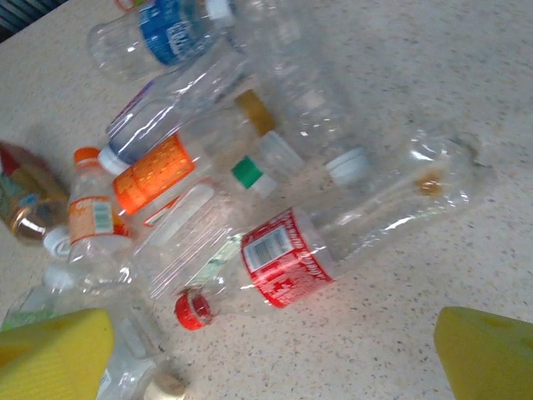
<question>How much lateral travel brings the tool tip in line with the orange-labelled bottle at column 154, row 171? Tell me briefly.</question>
<answer>Probably 9.7 cm to the left.</answer>
<question>From the tips of the fingers, how far forward along the approach axis is the orange-labelled bottle at column 154, row 171? Tell me briefly.</question>
<answer>Approximately 18.8 cm.</answer>
